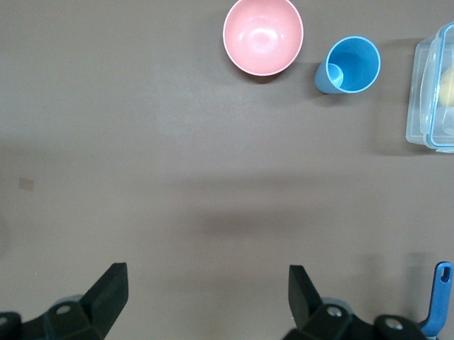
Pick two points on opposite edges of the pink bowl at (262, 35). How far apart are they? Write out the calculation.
Physical span ≈ 13.6 cm
Opposite edges: (223, 38), (303, 38)
Apparent span = 303 − 223 = 80 px
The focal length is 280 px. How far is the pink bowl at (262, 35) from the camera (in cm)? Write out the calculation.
Depth = focal length × physical span / apparent span = 280 × 13.6 / 80 = 47.6 cm
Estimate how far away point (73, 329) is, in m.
0.094
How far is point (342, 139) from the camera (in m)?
0.534
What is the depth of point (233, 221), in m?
0.559
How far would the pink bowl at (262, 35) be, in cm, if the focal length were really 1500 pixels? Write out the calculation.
Depth = focal length × physical span / apparent span = 1500 × 13.6 / 80 = 255.0 cm
